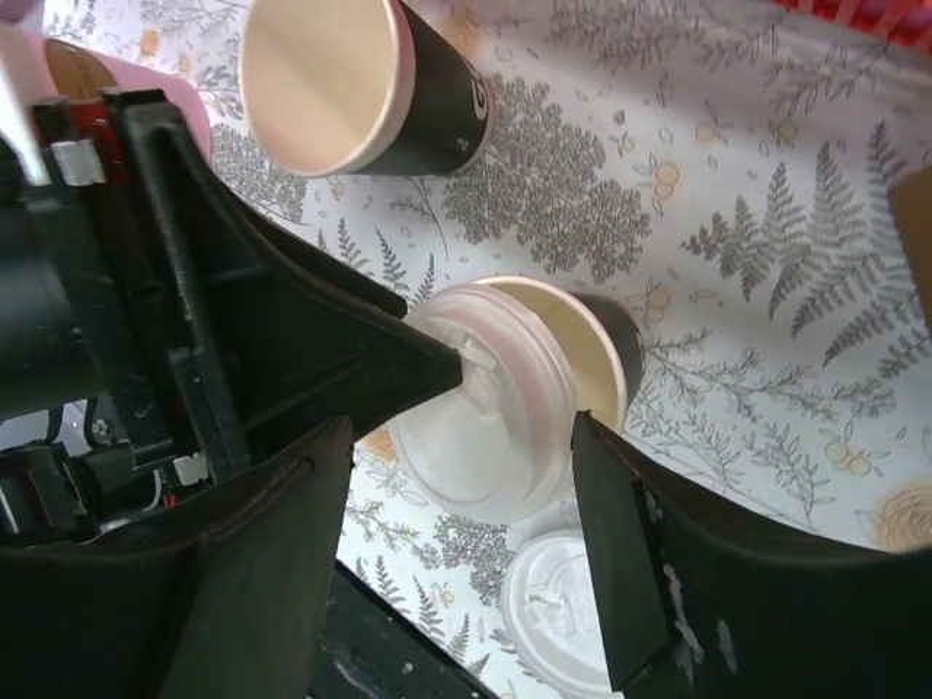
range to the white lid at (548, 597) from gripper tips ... 215 mm
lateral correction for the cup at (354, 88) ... left
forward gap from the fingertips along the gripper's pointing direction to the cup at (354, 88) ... 201 mm
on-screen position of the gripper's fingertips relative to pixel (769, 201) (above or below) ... below
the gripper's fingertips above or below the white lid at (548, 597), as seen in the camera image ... above
